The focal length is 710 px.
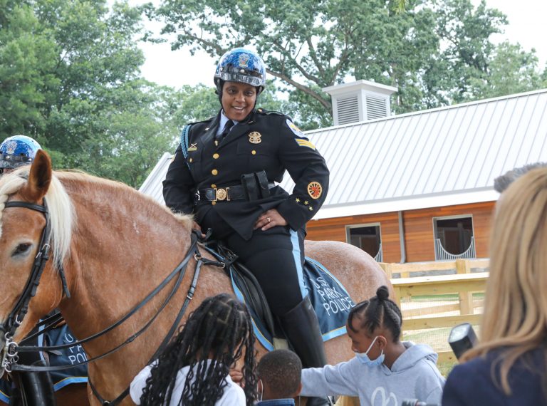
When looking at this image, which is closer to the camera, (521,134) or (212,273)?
(212,273)

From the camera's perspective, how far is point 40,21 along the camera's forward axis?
1538 inches

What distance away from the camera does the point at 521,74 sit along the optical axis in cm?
4722

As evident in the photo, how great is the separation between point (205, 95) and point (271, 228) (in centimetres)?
4383

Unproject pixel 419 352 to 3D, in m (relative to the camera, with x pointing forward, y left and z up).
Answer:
(3.33, -0.68, -0.70)

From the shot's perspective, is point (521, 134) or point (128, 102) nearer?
point (521, 134)

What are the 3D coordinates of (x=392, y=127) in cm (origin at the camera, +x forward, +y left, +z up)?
(2447, -411, 261)

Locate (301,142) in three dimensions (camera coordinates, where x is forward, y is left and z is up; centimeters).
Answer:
(466, -18, 39)

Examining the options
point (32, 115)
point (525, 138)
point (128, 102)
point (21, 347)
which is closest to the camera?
point (21, 347)

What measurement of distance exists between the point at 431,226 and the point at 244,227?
18.8m

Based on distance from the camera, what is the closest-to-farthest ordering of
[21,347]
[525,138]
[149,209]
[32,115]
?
[21,347] → [149,209] → [525,138] → [32,115]

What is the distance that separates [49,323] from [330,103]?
35.6 metres

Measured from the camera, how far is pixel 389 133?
2412 centimetres

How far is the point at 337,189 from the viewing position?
22734 millimetres

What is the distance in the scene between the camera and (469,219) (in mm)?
22656

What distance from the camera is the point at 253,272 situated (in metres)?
4.34

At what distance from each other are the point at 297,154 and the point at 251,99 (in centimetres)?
47

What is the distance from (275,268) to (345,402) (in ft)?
3.99

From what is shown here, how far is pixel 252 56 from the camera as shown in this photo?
461 centimetres

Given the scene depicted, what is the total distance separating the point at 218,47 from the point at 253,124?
3459cm

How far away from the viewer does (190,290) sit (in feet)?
12.7

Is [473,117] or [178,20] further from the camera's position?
[178,20]

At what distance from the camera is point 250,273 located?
4.29 metres
